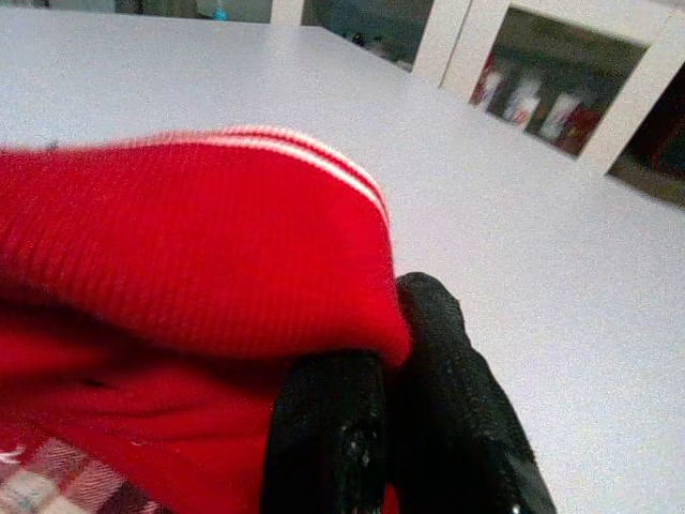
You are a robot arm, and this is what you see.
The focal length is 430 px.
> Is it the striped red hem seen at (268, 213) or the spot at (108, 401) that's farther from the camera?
the spot at (108, 401)
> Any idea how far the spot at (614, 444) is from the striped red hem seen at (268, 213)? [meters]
about 0.21 meters
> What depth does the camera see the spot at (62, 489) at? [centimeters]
about 10 centimeters
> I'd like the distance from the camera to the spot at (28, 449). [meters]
about 0.10 meters
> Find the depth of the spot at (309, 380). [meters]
about 0.06 meters
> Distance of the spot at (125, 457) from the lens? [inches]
about 4 inches
